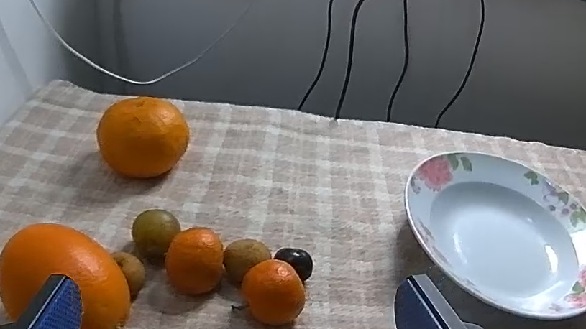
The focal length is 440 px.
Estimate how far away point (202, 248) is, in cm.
24.9
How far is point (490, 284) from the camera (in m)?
0.259
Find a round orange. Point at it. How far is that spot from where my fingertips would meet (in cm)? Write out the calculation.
Where the fingertips would meet: pixel (237, 274), depth ≈ 13.1 cm
Round orange: pixel (144, 136), depth ≈ 32.2 cm
Forward = object depth - fingertip depth = 32.2 - 13.1 = 19.1 cm
Right of the fingertips ≈ -6.9 cm
Down from the fingertips ≈ -5.1 cm
Straight-line distance = sqrt(forward^2 + right^2 + down^2) = sqrt(19.1^2 + (-6.9)^2 + (-5.1)^2) = 20.9 cm
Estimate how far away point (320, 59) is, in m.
0.561
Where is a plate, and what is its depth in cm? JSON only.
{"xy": [492, 220], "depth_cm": 31.3}
